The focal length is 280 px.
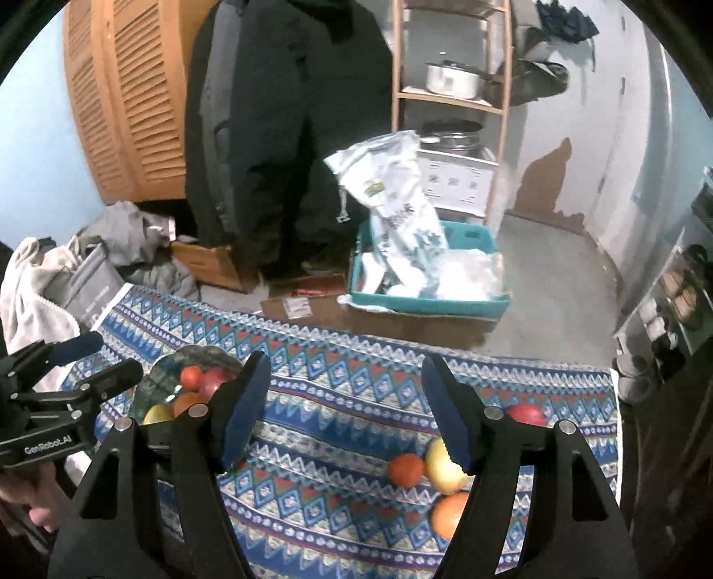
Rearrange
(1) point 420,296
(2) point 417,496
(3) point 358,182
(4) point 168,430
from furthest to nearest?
(1) point 420,296
(3) point 358,182
(2) point 417,496
(4) point 168,430

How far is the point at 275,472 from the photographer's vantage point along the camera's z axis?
291 millimetres

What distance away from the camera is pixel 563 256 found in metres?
1.153

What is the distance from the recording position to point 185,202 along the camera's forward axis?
0.963 m

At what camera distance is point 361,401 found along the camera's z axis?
1.240 feet

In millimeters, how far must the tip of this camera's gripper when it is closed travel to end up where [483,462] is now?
83

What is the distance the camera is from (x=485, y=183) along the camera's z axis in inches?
24.46

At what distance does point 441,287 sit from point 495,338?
0.472 m

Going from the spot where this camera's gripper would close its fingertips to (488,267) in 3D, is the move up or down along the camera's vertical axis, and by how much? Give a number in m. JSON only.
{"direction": "up", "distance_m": 0.080}

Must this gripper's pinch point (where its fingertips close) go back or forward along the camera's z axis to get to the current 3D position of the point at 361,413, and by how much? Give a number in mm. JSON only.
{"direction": "forward", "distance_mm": 238}

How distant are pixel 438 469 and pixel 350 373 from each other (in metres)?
0.195

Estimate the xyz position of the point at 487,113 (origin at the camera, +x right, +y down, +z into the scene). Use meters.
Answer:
(0.492, -0.604, 0.714)

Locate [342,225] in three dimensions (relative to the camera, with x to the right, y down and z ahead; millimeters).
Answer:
(-7, -150, 643)

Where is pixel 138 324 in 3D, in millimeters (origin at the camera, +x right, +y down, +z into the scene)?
(-458, 80, 483)

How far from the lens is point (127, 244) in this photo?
70.7cm

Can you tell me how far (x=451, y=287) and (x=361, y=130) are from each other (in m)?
0.403

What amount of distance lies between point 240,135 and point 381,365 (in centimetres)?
51.1

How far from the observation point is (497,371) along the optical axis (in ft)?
1.229

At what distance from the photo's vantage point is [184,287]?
0.967 meters

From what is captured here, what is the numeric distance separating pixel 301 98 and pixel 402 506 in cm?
71.9

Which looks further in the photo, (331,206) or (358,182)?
(331,206)

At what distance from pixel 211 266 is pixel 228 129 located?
0.594 m

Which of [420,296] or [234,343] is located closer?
[234,343]

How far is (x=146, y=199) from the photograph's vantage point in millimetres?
799

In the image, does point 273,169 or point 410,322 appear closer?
point 273,169

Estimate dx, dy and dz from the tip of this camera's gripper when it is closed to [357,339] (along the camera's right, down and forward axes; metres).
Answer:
(0.019, 0.045, 0.303)

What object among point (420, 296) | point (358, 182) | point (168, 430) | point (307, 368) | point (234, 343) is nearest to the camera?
point (168, 430)
